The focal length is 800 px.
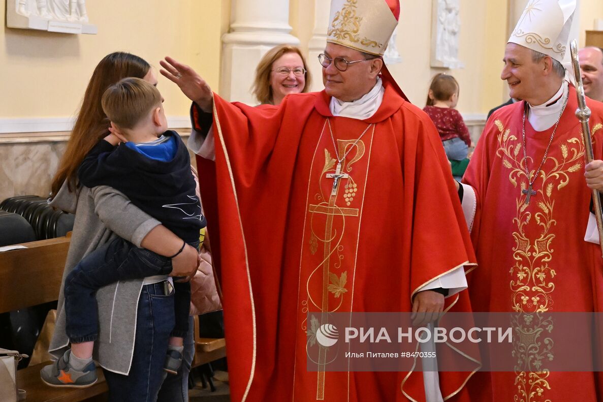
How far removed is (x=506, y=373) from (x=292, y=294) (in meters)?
0.90

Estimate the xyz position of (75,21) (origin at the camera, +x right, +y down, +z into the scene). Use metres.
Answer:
(-1.34, -1.07, 4.77)

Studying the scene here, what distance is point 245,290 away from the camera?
279 cm

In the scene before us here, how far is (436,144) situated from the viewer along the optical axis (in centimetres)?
286

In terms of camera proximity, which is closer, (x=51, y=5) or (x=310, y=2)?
(x=51, y=5)

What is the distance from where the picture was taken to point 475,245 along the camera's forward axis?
323 cm

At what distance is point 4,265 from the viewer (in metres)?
2.95

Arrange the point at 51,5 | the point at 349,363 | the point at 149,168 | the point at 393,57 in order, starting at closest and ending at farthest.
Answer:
the point at 149,168 → the point at 349,363 → the point at 51,5 → the point at 393,57

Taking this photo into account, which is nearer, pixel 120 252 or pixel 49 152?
pixel 120 252

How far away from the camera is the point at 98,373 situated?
2875 mm

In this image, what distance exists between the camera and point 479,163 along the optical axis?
3294mm

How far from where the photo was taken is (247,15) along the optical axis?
5922 mm

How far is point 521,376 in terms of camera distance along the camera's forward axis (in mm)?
3051

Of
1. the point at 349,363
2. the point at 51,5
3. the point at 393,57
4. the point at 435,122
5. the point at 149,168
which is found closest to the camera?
the point at 149,168

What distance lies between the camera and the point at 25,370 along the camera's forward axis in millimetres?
2927

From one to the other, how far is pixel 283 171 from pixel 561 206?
1.04 m

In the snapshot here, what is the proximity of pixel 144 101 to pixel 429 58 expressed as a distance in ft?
22.5

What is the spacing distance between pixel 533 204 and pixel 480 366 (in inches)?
25.2

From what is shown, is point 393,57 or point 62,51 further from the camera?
point 393,57

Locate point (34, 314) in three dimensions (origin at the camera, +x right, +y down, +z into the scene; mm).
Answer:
(-1185, 505, 3583)

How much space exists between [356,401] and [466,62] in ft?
24.6

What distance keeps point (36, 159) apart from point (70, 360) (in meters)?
2.38

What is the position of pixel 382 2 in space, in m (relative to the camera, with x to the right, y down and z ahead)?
(0.29, -0.72, 2.92)
